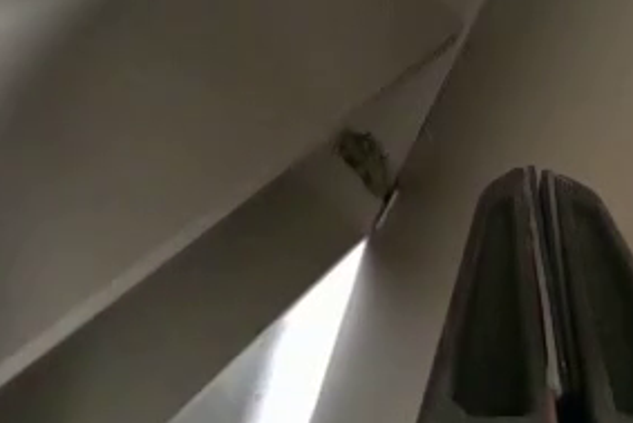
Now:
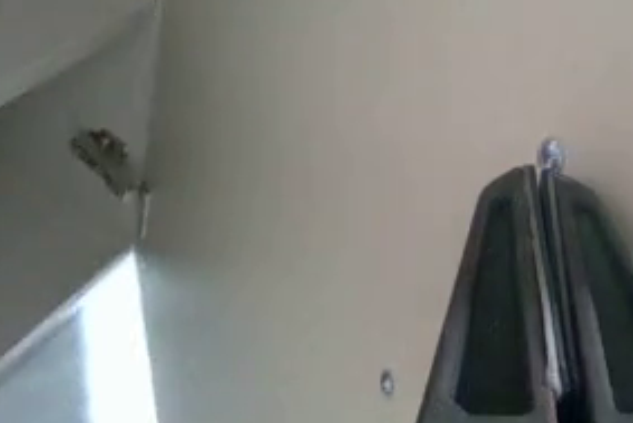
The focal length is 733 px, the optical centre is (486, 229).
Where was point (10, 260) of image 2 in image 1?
[264, 249]
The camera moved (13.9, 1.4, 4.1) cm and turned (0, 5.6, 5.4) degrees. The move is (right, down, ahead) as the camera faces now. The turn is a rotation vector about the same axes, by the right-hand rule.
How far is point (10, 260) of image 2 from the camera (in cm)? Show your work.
Same point in image 1: (264, 249)
Lens distortion: too large to triangulate
Estimated depth ≈ 62.8 cm
